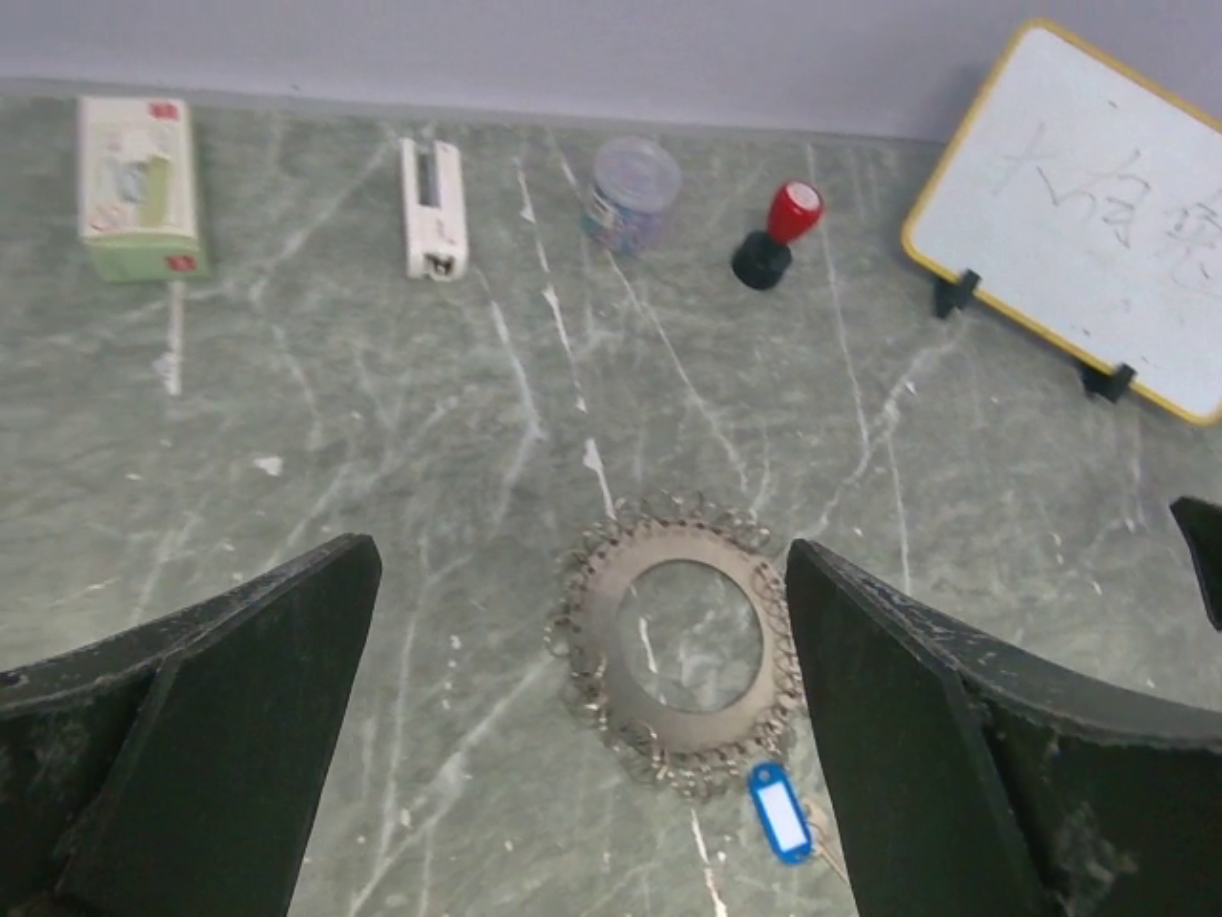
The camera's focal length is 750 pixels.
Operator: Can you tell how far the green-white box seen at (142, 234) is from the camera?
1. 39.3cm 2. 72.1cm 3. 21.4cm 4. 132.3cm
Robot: 1
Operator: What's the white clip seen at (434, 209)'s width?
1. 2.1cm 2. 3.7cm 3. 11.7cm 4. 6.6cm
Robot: 2
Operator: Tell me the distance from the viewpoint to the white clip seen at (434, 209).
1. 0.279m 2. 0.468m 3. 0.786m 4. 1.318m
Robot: 2
